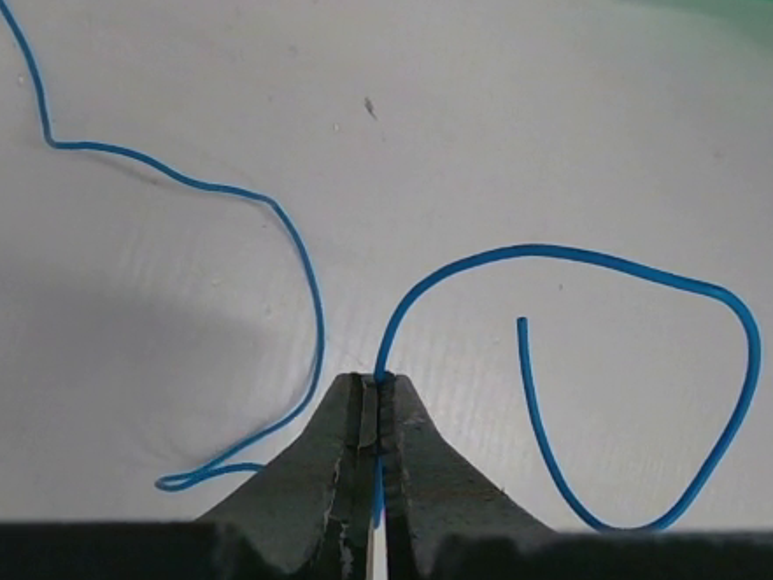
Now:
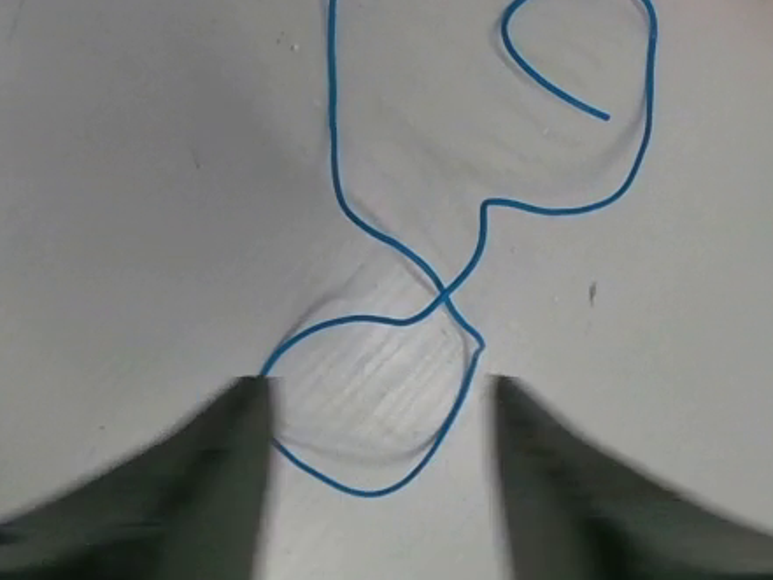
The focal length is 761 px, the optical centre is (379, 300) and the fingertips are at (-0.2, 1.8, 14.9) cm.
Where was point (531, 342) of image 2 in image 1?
[338, 176]
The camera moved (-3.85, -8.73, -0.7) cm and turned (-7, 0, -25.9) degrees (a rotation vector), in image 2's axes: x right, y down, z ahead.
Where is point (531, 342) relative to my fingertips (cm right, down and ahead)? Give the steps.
In image 1: (338, 176)
Lens distortion: small
Corrected for the turn = (338, 176) rotated by (7, 0, 25.9) degrees = (418, 76)
Disparity in y = 76 - 342 = -266 px
Pixels from centre = 76 - 300 = -224 px
Depth = (focal length * move down - pixels from centre * move ahead) / disparity = (761 * (-8.73) - (-224) * (-0.7)) / (-266) = (-6643.53 - 156.8) / (-266) = -6800.33 / (-266) = 25.6 cm
Right of the camera = (x - centre x) * depth / focal length = (531 - 379) * 25.6 / 761 = 5.1 cm
Down from the camera = (y - centre y) * depth / focal length = (342 - 300) * 25.6 / 761 = 1.4 cm
Offset = (right, down, depth) - fingertips = (5.1, 1.4, 25.6) - (-0.2, 1.8, 14.9) = (5.3, -0.4, 10.7) cm
Would the fingertips close on that exact spot? no
